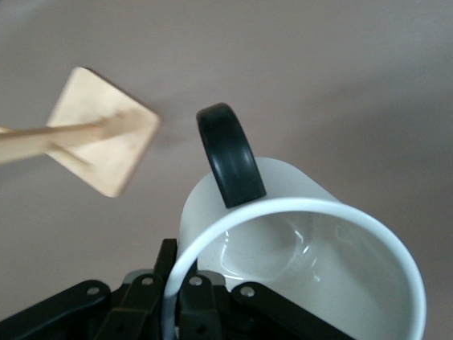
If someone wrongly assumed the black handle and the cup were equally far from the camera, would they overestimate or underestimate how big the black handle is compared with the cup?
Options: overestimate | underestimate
overestimate
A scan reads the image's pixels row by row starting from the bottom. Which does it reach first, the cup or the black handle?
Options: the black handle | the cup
the cup
